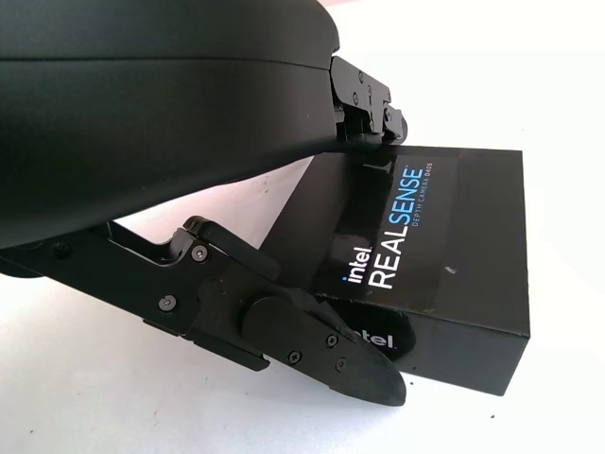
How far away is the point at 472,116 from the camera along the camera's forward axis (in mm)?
249

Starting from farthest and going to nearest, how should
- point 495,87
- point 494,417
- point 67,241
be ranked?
1. point 495,87
2. point 494,417
3. point 67,241

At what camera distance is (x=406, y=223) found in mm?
143

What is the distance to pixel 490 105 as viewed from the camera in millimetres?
254

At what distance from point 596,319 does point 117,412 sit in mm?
204

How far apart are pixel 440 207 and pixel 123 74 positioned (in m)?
0.125

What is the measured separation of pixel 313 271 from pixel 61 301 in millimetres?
174

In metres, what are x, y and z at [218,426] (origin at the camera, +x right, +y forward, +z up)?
(-0.034, 0.150, -0.083)

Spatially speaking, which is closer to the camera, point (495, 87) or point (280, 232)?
point (280, 232)

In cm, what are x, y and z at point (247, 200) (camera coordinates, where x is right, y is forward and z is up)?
(-3.6, 24.8, 1.6)

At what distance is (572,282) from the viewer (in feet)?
0.510

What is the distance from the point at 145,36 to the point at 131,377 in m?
0.168

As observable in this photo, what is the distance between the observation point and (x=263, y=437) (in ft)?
0.470

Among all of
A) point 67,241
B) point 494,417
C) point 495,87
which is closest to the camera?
point 67,241

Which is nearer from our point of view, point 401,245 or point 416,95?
point 401,245

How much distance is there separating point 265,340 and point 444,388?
0.286 ft

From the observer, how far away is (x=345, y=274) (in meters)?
0.131

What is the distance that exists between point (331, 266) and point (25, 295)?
21.1 centimetres

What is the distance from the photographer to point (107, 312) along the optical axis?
0.681 feet

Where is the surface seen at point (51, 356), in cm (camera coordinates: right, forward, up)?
(-13.2, 19.4, -7.0)

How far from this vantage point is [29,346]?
20.2 centimetres

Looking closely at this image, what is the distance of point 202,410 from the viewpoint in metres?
0.157
